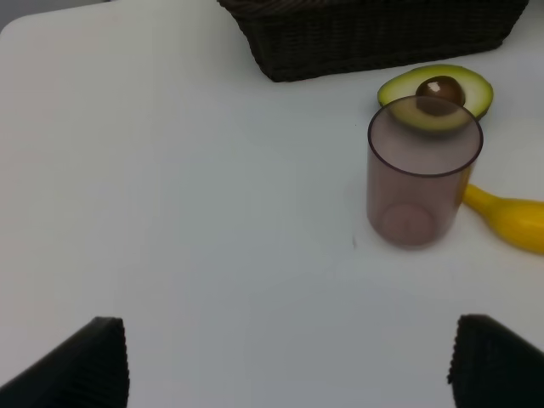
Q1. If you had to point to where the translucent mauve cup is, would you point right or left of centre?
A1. right

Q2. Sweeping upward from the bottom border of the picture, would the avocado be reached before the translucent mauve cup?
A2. no

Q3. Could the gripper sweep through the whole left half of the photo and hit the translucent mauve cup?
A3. no

